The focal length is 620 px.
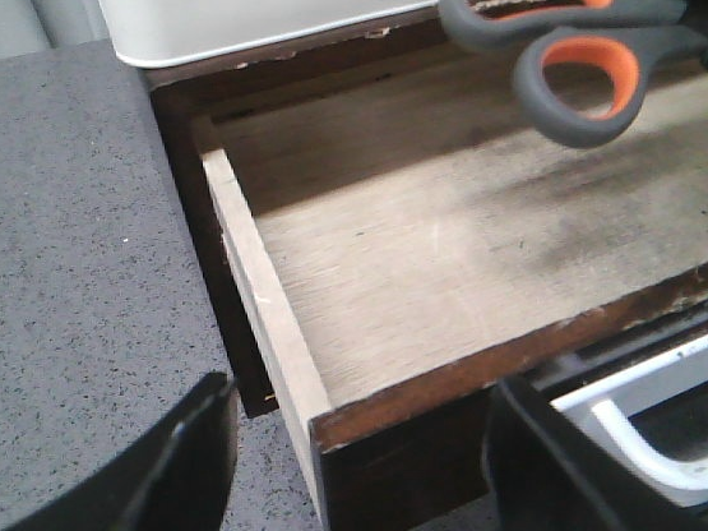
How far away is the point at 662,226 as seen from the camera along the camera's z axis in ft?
0.943

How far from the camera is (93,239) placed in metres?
0.464

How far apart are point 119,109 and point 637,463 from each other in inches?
21.63

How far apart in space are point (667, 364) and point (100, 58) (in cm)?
64.6

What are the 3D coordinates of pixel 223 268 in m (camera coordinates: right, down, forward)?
(-0.056, 0.001, 0.269)

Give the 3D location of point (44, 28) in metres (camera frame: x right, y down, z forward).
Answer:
(-0.332, -0.254, 0.671)

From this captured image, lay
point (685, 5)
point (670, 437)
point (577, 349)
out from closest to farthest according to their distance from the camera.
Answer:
1. point (577, 349)
2. point (685, 5)
3. point (670, 437)

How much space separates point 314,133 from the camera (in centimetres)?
32.0

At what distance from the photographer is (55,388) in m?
0.377

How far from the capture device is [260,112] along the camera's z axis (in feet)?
1.072

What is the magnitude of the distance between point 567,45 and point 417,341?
0.399 ft

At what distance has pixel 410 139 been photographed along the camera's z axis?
0.321 metres

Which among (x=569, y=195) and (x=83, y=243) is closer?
(x=569, y=195)

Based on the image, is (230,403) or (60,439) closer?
(230,403)

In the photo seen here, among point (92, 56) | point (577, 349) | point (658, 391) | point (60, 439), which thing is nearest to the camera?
point (577, 349)

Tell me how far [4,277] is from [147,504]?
0.429 m

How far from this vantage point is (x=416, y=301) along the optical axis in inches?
10.20

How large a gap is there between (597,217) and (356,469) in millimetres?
192

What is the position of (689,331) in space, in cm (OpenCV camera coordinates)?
(9.4, 1.8, 17.7)

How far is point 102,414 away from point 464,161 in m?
0.246

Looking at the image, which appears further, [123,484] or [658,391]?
[658,391]

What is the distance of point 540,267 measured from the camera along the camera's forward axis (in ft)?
0.892

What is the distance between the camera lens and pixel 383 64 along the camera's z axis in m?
0.234
